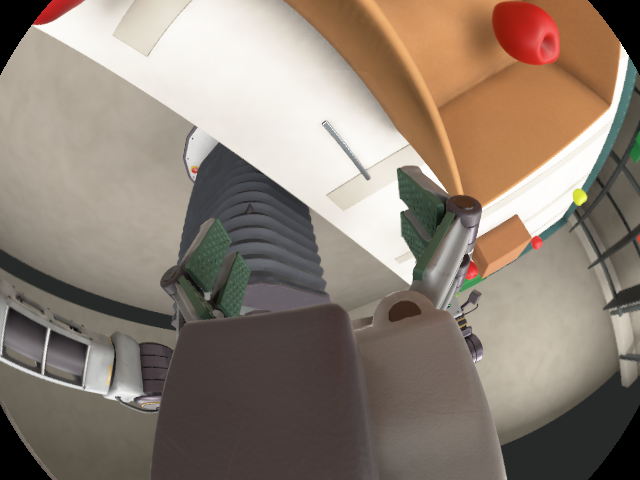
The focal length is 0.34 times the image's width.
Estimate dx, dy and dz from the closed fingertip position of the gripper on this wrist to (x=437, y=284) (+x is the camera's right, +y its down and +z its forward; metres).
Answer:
(0.039, 0.022, -0.079)

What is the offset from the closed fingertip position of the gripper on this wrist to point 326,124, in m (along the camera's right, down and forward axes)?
(0.015, -0.183, 0.191)

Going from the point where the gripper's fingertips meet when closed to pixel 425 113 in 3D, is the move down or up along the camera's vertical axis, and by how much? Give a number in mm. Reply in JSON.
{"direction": "up", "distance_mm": 81}

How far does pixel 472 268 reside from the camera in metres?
0.955

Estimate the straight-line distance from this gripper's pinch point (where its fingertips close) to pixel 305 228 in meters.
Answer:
0.462

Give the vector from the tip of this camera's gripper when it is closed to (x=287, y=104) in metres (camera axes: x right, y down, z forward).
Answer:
(-0.046, -0.201, 0.153)

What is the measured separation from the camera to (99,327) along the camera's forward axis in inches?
101.09

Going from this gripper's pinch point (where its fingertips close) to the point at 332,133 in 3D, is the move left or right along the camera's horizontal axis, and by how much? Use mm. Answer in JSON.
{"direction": "right", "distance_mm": 26}

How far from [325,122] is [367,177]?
0.167 metres

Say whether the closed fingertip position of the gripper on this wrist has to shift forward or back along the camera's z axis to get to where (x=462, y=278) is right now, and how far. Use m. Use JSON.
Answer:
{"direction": "back", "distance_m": 0.045}

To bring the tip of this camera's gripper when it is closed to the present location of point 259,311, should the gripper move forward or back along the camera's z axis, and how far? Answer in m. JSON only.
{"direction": "back", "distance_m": 0.101}

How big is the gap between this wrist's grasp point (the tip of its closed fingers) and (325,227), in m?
1.803

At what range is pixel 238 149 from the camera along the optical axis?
336 mm

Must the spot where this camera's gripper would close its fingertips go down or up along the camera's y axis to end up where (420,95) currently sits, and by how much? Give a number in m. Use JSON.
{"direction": "up", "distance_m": 0.082}

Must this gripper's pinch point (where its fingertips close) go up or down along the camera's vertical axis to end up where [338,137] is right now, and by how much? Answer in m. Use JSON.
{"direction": "up", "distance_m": 0.172}

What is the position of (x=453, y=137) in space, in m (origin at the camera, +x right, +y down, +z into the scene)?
(0.218, -0.168, 0.280)

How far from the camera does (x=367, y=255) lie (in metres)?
2.593

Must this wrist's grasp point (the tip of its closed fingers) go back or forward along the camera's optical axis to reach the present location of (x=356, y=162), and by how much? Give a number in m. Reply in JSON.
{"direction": "forward", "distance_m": 0.273}
